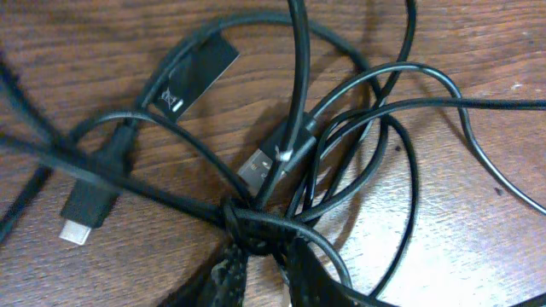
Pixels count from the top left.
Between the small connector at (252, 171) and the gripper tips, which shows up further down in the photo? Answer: the gripper tips
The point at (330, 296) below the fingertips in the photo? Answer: yes
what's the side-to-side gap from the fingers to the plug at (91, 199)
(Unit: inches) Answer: left by 2.3in
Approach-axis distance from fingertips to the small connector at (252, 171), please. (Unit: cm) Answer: 2.2cm
